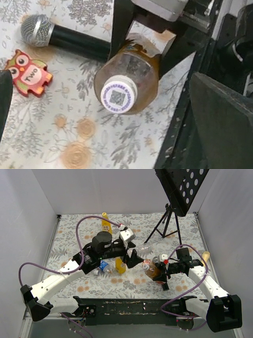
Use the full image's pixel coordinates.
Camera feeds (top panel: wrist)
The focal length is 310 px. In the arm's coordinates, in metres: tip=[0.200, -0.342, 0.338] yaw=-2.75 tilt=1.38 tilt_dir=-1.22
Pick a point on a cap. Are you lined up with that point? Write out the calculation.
Cap: pixel (119, 95)
Spot straight below the gripper: (57, 161)
Gap right in the image ≈ 0.036 m
Gap up in the image ≈ 0.029 m
Image right, in the arm's axes = (cos(yaw), sin(yaw)) = (cos(-2.75), sin(-2.75)) = (-0.924, -0.382)
Image up, in the arm's axes = (-sin(yaw), cos(yaw)) = (0.382, -0.924)
Move = gap right × image right + gap up × image up = 0.036 × (-0.924, -0.382) + 0.029 × (0.382, -0.924) = (-0.022, -0.041) m
Goal = tip + move = (0.200, -0.342) + (-0.022, -0.041) = (0.178, -0.383) m
Length of the move = √((-0.022)² + (-0.041)²) = 0.047 m
Lined up (within 0.02 m)? 0.047 ≥ 0.02, so no
